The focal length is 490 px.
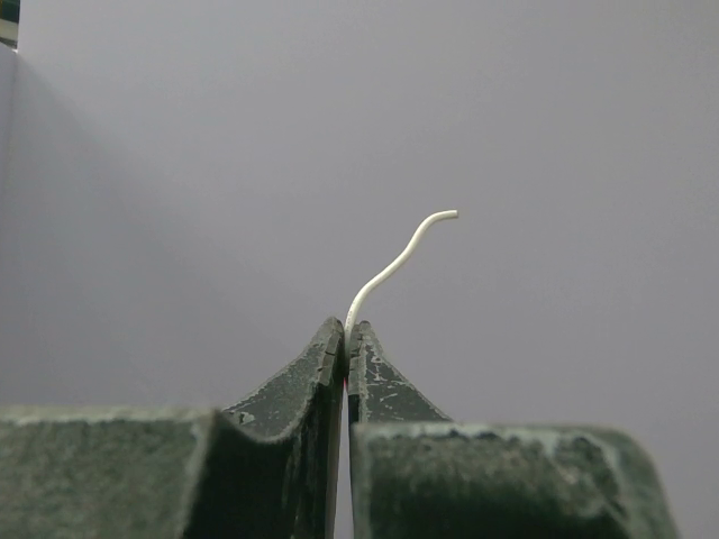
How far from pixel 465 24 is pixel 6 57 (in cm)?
47.9

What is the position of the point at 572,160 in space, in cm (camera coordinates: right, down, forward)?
(25.0, -12.8, 56.2)

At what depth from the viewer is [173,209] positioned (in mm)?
536

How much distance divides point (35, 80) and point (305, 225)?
12.41 inches

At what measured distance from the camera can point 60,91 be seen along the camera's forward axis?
510 millimetres

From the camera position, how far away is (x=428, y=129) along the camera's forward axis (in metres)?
0.545

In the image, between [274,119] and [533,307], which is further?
[533,307]

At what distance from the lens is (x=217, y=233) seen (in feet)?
1.785

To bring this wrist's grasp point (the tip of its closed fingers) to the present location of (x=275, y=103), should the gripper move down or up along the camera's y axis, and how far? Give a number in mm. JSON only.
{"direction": "up", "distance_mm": 199}

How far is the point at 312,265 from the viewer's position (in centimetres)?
55.8

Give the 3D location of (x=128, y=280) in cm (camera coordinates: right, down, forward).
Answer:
(-25.5, 1.2, 53.8)

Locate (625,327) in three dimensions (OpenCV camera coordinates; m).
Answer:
(0.325, 0.071, 0.583)

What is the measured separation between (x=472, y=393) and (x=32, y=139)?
562 mm

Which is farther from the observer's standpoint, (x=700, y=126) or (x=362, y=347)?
(x=700, y=126)

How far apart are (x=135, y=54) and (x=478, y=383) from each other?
1.736 ft

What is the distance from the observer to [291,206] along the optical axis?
549 mm

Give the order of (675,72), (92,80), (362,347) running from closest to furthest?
(362,347)
(92,80)
(675,72)

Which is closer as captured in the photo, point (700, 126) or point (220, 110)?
point (220, 110)

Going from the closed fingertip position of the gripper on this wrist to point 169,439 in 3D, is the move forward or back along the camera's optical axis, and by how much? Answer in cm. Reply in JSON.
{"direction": "back", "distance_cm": 11.6}

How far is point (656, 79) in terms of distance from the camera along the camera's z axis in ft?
1.822

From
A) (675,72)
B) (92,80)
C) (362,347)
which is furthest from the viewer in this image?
(675,72)

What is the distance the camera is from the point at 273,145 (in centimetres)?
53.7

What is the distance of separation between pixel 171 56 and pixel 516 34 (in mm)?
379

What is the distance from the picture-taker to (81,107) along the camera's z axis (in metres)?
0.514

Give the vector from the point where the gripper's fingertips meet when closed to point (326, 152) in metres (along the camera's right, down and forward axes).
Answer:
(-0.034, -0.149, 0.393)

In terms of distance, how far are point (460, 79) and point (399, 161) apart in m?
0.114

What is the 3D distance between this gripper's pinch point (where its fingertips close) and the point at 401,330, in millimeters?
425
